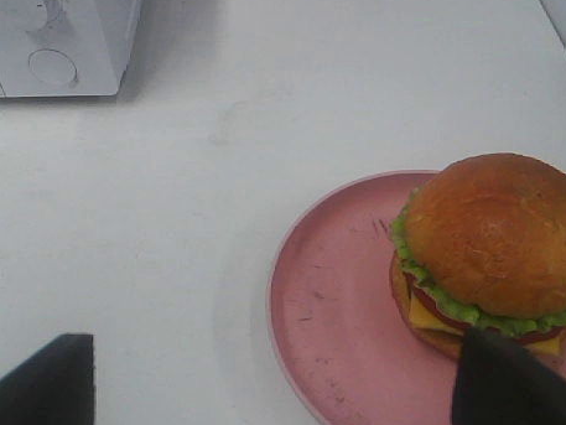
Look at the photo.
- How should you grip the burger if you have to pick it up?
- I should close my fingers gently around its sides and keep it level, so the layers don't get squashed or slide apart.
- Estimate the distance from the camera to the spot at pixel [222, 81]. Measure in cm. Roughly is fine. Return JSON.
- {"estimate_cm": 55}
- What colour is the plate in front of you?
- The plate is pink.
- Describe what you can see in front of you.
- I see a burger with lettuce, cheese and a shiny bun sitting towards the right side of a round plate on a pale surface. A grey object with a round shape on its front is partly visible at the top left, and the dark tips of my gripper show at the lower left and right.
